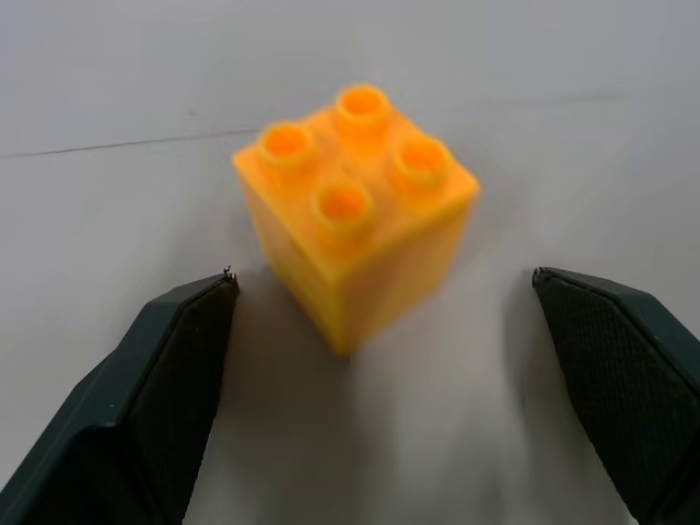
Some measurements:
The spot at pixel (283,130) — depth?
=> About 7.8 centimetres
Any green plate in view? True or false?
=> False
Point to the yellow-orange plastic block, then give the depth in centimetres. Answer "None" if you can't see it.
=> (356,209), 7.0 centimetres
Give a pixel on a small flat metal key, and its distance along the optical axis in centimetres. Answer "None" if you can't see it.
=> None
